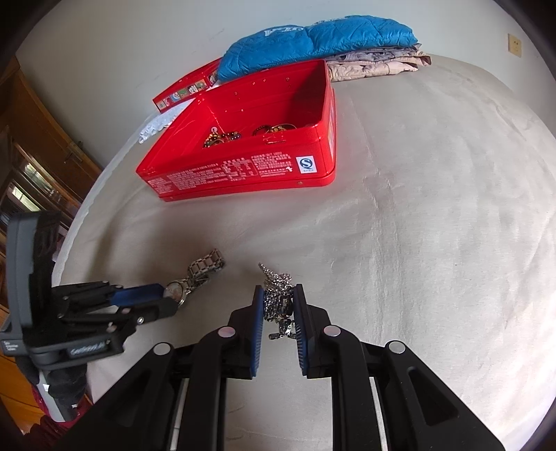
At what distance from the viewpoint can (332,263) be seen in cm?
16.0

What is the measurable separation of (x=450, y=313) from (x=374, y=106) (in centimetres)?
28.2

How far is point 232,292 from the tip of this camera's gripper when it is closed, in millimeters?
62

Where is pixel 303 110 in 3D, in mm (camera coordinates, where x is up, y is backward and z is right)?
(196, -290, 40)

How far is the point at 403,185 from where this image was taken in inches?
6.73

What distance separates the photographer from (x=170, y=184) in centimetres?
24.1

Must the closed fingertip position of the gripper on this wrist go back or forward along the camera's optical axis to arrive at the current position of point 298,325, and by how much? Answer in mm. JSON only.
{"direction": "back", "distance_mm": 40}

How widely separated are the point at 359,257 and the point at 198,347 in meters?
0.129

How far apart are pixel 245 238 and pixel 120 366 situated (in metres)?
0.224

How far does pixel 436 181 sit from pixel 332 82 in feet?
0.968

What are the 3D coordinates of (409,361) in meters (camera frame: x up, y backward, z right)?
(-0.044, -0.054, 0.046)

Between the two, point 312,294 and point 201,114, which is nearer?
point 312,294

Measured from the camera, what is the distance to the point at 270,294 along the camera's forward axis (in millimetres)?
125

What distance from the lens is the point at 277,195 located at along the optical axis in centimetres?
21.4

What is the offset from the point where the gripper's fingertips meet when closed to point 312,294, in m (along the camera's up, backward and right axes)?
(-0.006, -0.024, 0.025)

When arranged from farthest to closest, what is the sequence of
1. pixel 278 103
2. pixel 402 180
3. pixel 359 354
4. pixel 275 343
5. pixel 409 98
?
pixel 278 103 > pixel 409 98 > pixel 402 180 > pixel 275 343 > pixel 359 354

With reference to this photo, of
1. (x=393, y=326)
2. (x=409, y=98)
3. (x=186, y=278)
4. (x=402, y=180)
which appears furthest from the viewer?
(x=409, y=98)

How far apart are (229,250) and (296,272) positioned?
70mm

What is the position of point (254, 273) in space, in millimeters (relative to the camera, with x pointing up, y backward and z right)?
(-31, -177, -19)

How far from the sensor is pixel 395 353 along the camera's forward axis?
2.34 inches

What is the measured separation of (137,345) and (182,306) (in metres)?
0.083

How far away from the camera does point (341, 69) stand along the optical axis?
0.984ft

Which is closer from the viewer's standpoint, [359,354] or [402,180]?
[359,354]

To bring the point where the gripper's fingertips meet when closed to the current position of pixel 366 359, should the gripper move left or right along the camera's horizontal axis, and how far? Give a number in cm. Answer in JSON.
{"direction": "right", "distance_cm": 3.2}

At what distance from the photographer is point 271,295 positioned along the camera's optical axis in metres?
0.124

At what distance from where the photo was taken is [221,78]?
0.402 meters

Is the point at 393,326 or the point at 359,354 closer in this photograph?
the point at 359,354
